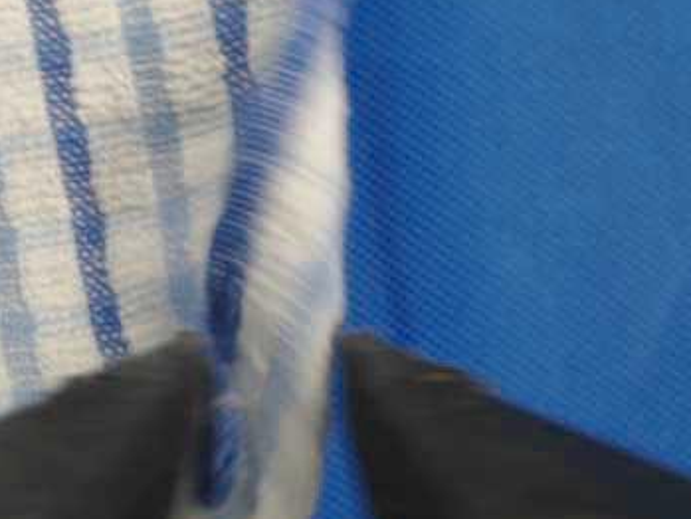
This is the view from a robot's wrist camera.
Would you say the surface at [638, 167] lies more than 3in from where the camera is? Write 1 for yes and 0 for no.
1

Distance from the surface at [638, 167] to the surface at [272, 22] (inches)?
2.4in.

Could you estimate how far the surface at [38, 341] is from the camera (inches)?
7.3in.

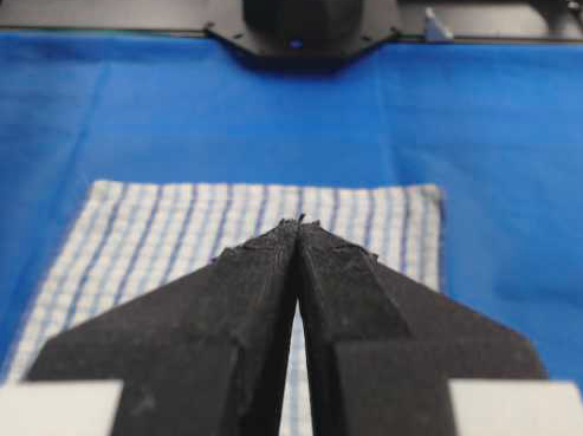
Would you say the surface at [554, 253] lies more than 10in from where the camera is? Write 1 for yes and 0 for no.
1

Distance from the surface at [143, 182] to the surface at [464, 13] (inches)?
17.0in.

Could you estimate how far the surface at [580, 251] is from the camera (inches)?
21.8in.

